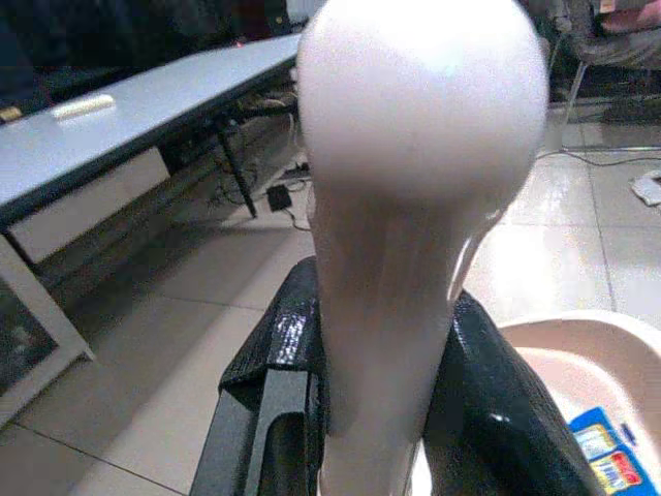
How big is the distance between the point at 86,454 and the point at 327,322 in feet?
3.723

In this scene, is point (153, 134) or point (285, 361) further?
point (153, 134)

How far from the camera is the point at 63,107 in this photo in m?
0.917

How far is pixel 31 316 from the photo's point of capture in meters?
1.076

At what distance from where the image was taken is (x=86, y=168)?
21.32 inches

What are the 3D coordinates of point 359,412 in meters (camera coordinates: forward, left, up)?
(0.069, -0.004, -0.027)

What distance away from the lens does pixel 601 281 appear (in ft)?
3.420

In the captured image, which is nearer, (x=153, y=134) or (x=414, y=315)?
(x=414, y=315)

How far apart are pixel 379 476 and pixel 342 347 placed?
0.120 ft

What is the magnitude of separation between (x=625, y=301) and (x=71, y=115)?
1.301 m

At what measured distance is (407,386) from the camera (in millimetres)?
65

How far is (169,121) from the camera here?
25.52 inches

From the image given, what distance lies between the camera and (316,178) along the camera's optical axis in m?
0.067

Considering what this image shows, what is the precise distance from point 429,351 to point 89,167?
59.5cm

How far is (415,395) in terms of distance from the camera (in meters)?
0.067

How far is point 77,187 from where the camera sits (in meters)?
0.541

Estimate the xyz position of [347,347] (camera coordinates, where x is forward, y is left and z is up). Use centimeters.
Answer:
(6.2, -0.2, -1.5)

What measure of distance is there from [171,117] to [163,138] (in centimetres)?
4.1

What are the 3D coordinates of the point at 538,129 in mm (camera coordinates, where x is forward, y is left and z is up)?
(64, -31, 18)

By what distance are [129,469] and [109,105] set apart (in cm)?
77.1

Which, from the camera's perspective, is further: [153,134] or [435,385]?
[153,134]
